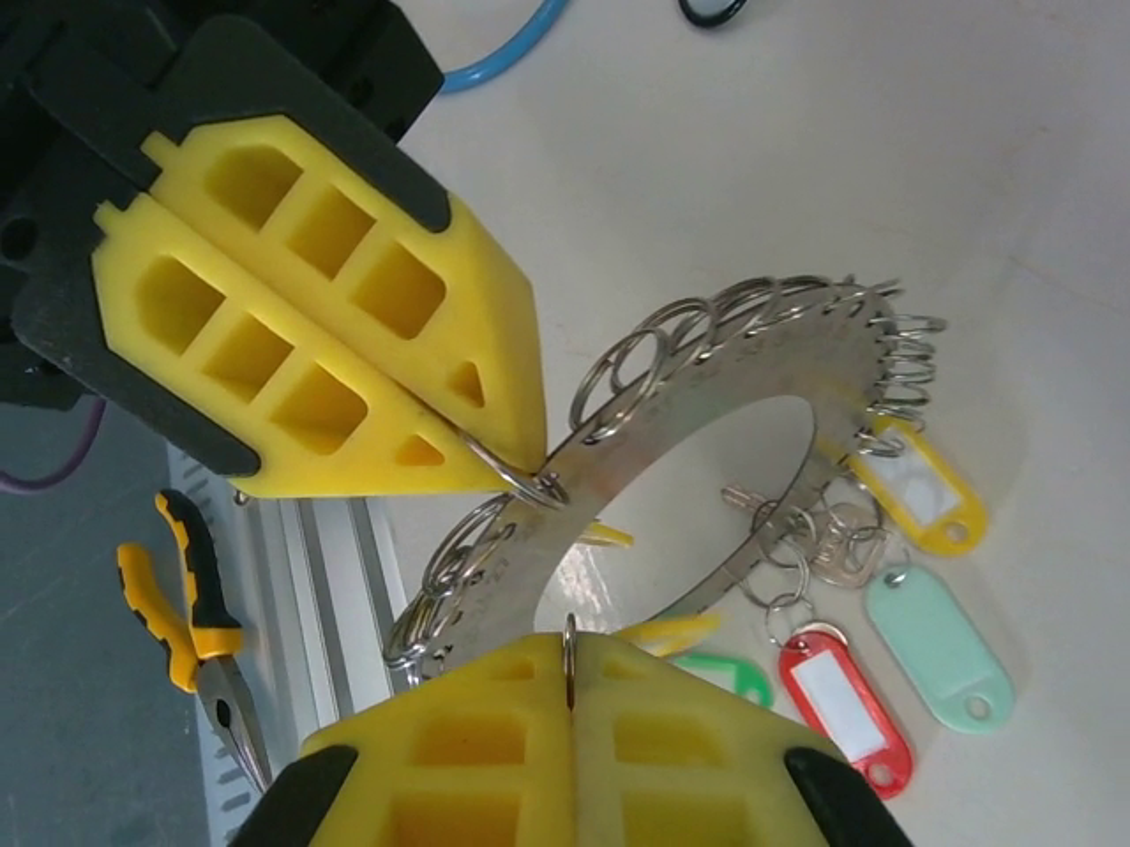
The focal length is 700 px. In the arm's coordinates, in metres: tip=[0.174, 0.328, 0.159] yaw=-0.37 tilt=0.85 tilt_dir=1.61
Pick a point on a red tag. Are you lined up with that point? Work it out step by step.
Red tag: at (821, 678)
Spot straight below the gripper: (758, 651)
Error right in the picture ≈ 0.018 m
Error up in the picture ≈ -0.008 m
Picture right, in the arm's axes = (cos(yaw), sin(yaw)) = (cos(-0.37), sin(-0.37)) = (0.932, -0.362)
Picture up, in the arm's axes = (-sin(yaw), cos(yaw)) = (0.362, 0.932)
Move = error right * picture right + error up * picture up = 0.018 * (0.932, -0.362) + (-0.008) * (0.362, 0.932) = (0.014, -0.014) m
Goal = tip + move = (0.174, 0.328) + (0.014, -0.014) = (0.188, 0.314) m
Length of the move = sqrt(0.014^2 + (-0.014)^2) = 0.01980 m
Lined up (within 0.02 m)? 0.01980 < 0.02, so yes
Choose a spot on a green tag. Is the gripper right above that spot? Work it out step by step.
Green tag: at (963, 683)
Spot straight below the gripper: (758, 651)
Error right in the picture ≈ 0.056 m
Error up in the picture ≈ -0.008 m
Picture right, in the arm's axes = (cos(yaw), sin(yaw)) = (cos(-0.37), sin(-0.37)) = (0.932, -0.362)
Picture up, in the arm's axes = (-sin(yaw), cos(yaw)) = (0.362, 0.932)
Move = error right * picture right + error up * picture up = 0.056 * (0.932, -0.362) + (-0.008) * (0.362, 0.932) = (0.049, -0.028) m
Goal = tip + move = (0.174, 0.328) + (0.049, -0.028) = (0.223, 0.300) m
Length of the move = sqrt(0.049^2 + (-0.028)^2) = 0.056 m
Lined up (within 0.02 m)? 0.056 >= 0.02, so no
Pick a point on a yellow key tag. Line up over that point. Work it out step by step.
Yellow key tag: at (931, 503)
Spot straight below the gripper: (758, 651)
Error right in the picture ≈ 0.054 m
Error up in the picture ≈ 0.043 m
Picture right, in the arm's axes = (cos(yaw), sin(yaw)) = (cos(-0.37), sin(-0.37)) = (0.932, -0.362)
Picture up, in the arm's axes = (-sin(yaw), cos(yaw)) = (0.362, 0.932)
Move = error right * picture right + error up * picture up = 0.054 * (0.932, -0.362) + 0.043 * (0.362, 0.932) = (0.066, 0.021) m
Goal = tip + move = (0.174, 0.328) + (0.066, 0.021) = (0.240, 0.349) m
Length of the move = sqrt(0.066^2 + 0.021^2) = 0.069 m
Already lined up (within 0.02 m)? 0.069 >= 0.02, so no
